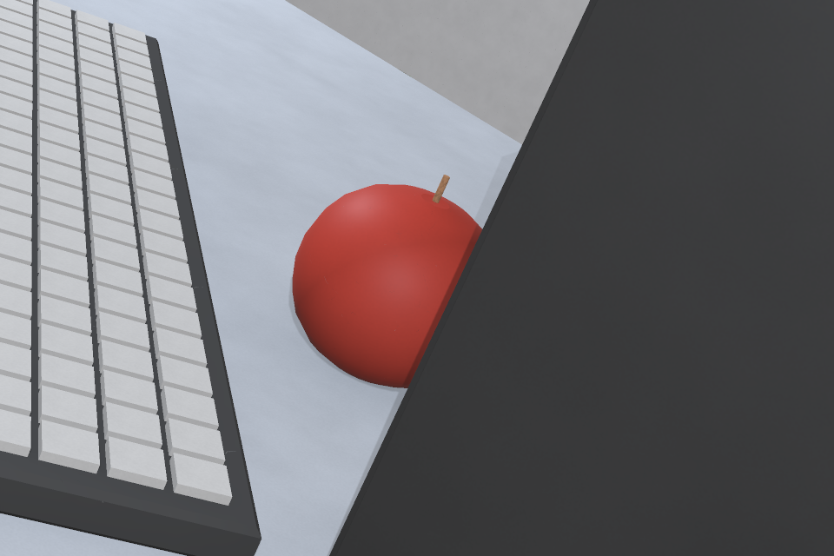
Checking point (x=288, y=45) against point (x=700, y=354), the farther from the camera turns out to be point (x=288, y=45).
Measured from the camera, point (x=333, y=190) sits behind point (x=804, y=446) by 39.7 cm.
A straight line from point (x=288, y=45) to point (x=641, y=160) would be 62.0 cm long.
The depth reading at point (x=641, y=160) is 38.1 cm.
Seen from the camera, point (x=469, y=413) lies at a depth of 41.0 cm.
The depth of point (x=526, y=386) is 40.3 cm.
